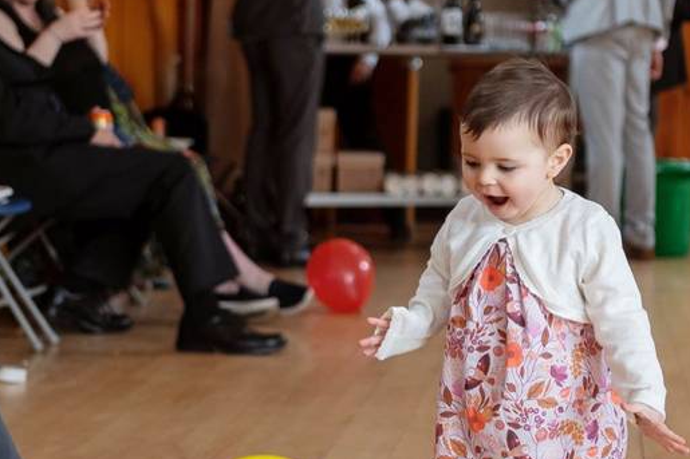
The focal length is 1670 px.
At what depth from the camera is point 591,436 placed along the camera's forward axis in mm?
2268

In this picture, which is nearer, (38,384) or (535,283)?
(535,283)

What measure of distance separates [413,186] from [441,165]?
6.89ft

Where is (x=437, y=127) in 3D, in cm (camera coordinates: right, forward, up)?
(57, 1043, 63)

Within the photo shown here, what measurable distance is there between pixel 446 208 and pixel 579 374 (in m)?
7.10

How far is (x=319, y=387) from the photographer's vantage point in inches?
175

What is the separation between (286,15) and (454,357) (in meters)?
5.06

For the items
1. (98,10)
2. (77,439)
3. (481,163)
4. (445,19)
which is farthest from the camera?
(445,19)

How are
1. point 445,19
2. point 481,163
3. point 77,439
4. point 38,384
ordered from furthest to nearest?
1. point 445,19
2. point 38,384
3. point 77,439
4. point 481,163

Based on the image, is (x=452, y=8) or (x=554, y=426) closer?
(x=554, y=426)

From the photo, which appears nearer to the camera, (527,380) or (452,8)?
(527,380)

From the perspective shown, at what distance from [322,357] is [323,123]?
340 centimetres

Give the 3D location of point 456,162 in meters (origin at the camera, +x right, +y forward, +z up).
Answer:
(0.65, 9.84, 0.39)

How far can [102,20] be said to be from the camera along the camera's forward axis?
539cm

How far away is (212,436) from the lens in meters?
3.77

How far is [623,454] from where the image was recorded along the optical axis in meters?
2.30

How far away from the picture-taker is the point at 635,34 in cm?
773

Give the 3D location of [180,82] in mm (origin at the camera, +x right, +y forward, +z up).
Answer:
(-911, 9260, 815)

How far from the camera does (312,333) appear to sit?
5407 mm

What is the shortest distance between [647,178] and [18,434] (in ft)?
15.7

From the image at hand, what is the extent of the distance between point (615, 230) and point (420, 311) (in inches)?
11.5

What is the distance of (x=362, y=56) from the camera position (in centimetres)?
842

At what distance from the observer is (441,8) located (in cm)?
823
